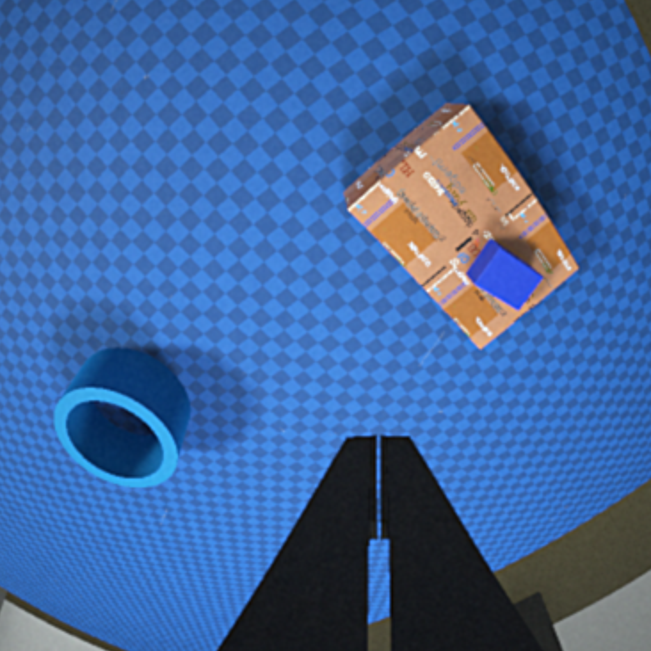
[request] The roll of tape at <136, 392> — depth?
[reply] I'd say 24 cm.
[request] How far should the hand move laterally to line up with the block at <504, 274>?
[reply] Estimate: 7 cm to the right.
[request] What left-right shift would put the TCP in line with the box at <458, 217>?
[reply] 4 cm to the right or so.
[request] Give me the range from the camera to the block at <504, 274>.
[reply] Somewhere near 22 cm.
[request] What do the fingertips have to move, sideways, up/down and forward/back, to reach point <450, 241>?
[reply] I'd say 4 cm to the right, 3 cm up and 13 cm forward.
